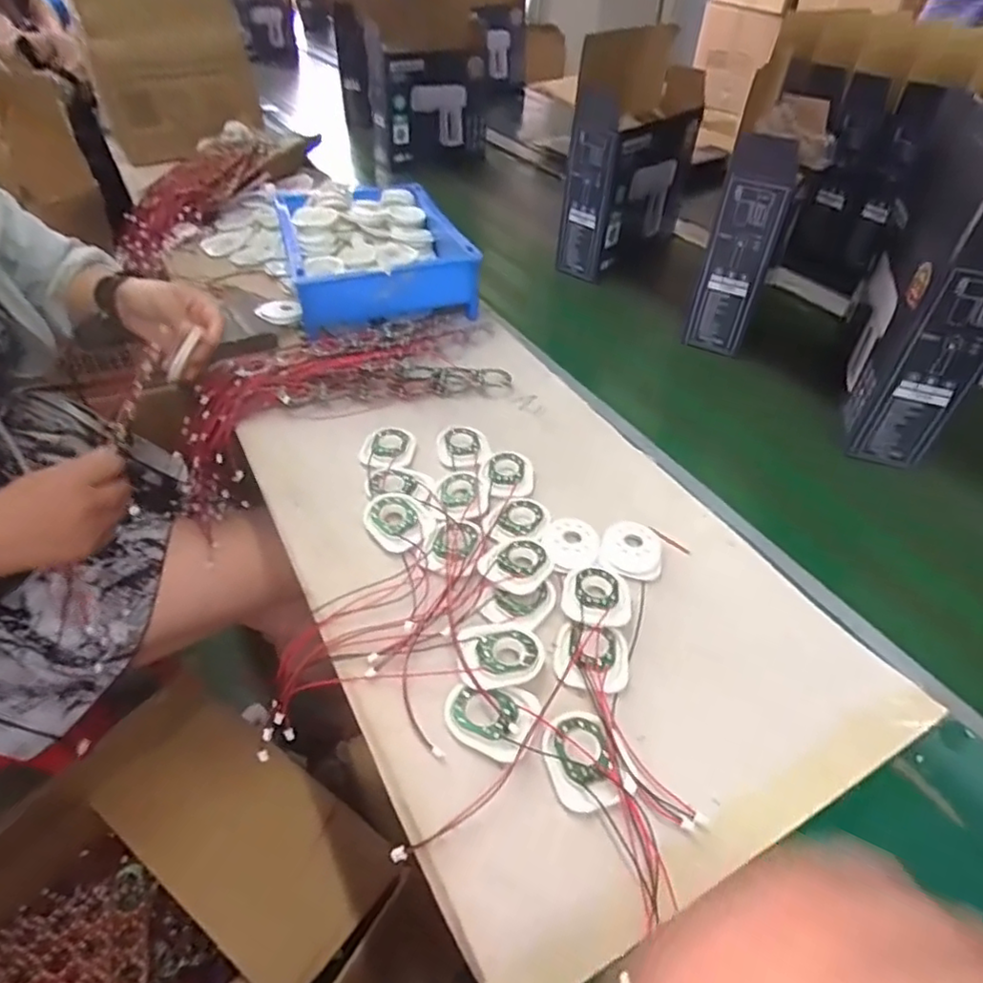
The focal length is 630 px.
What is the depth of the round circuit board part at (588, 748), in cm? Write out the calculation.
Edges: (581, 715), (581, 786)
True span ≈ 4.3 cm
Span in the image = 786 - 715 = 71 px
Distance = focal length · true span / span in the image = 630 · 4.3 / 71 = 38.2 cm
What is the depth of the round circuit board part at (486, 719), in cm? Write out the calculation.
Edges: (448, 695), (527, 734)
True span ≈ 5.5 cm
Span in the image = √((527 - 448)² + (734 - 695)²) = 88 px
Distance = focal length · true span / span in the image = 630 · 5.5 / 88 = 39.4 cm
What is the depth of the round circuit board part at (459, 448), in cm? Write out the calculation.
Edges: (436, 448), (489, 448)
True span ≈ 5.1 cm
Span in the image = 489 - 436 = 53 px
Distance = focal length · true span / span in the image = 630 · 5.1 / 53 = 60.6 cm
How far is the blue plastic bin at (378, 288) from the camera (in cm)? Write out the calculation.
Edges: (286, 259), (481, 259)
True span ≈ 26.1 cm
Span in the image = 481 - 286 = 195 px
Distance = focal length · true span / span in the image = 630 · 26.1 / 195 = 84.3 cm
